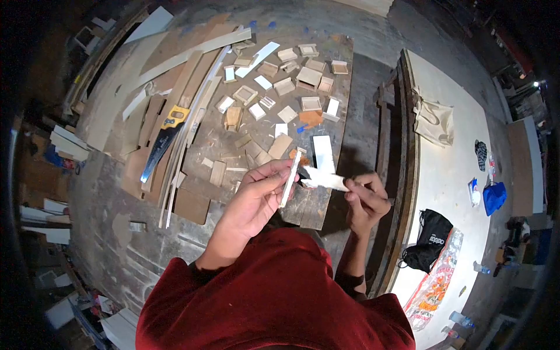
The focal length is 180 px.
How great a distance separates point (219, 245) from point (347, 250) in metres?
0.265

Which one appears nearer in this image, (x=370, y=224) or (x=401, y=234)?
(x=370, y=224)

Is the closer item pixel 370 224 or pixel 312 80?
pixel 370 224

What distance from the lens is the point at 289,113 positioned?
768mm

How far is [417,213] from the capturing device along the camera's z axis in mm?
713

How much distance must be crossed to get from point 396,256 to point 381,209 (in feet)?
2.364

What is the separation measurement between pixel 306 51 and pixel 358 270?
1011 mm

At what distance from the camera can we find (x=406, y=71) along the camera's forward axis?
89.2cm

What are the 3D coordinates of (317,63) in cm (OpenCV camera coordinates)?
(17.6, -57.2, 79.8)

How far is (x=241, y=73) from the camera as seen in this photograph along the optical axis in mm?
785

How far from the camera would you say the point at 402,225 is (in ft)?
2.463

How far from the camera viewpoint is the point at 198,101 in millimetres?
740

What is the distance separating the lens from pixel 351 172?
55.76 inches

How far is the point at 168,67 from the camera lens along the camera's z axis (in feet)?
2.358

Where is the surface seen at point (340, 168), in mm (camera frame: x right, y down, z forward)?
(467, -49, 1427)

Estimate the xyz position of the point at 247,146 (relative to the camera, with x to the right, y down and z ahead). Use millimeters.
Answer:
(-153, -119, 744)

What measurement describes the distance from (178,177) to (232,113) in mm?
372

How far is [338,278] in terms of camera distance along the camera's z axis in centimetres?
38.5

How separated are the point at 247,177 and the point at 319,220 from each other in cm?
50.7

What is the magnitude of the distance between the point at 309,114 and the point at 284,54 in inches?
14.98
